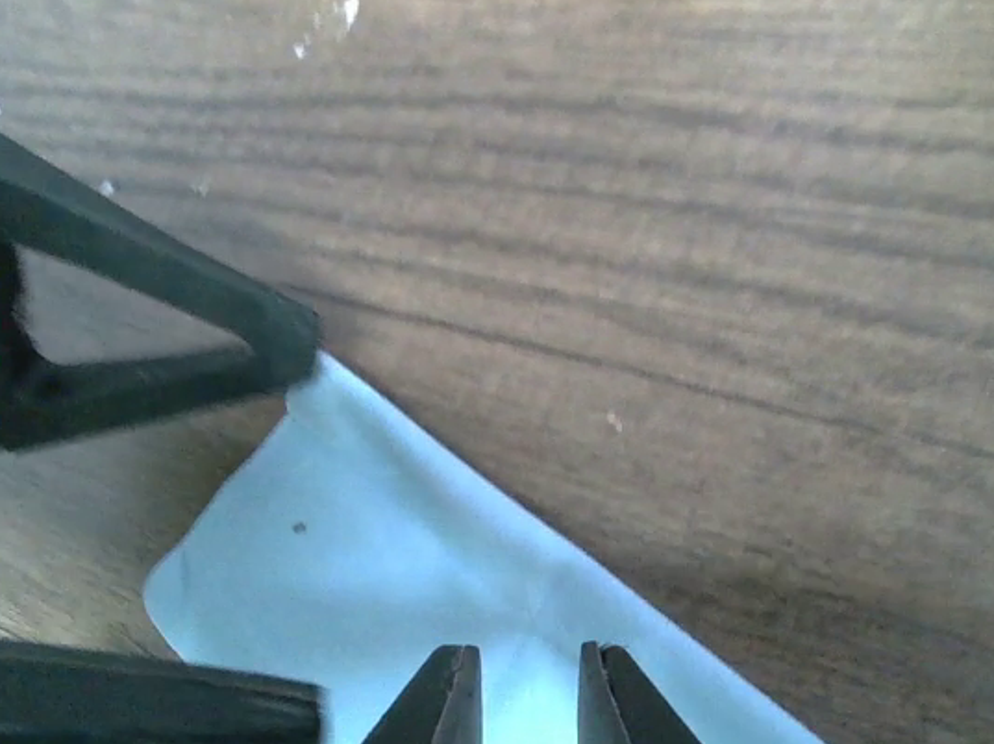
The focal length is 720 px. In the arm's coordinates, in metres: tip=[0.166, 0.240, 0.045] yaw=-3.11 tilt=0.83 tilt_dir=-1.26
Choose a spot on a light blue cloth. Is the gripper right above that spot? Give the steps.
Light blue cloth: at (354, 550)
Where the gripper would land: (584, 691)
Error right in the picture ≈ -0.046 m
Error up in the picture ≈ 0.027 m
Picture right, in the arm's axes = (cos(yaw), sin(yaw)) = (cos(-3.11), sin(-3.11)) = (-1.000, -0.032)
Picture up, in the arm's axes = (-sin(yaw), cos(yaw)) = (0.032, -1.000)
Move = error right × picture right + error up × picture up = -0.046 × (-1.000, -0.032) + 0.027 × (0.032, -1.000) = (0.047, -0.026) m
Goal = tip + move = (0.166, 0.240) + (0.047, -0.026) = (0.213, 0.214) m
Length of the move = √(0.047² + (-0.026)²) = 0.054 m
Lined up (within 0.02 m)? 0.054 ≥ 0.02, so no
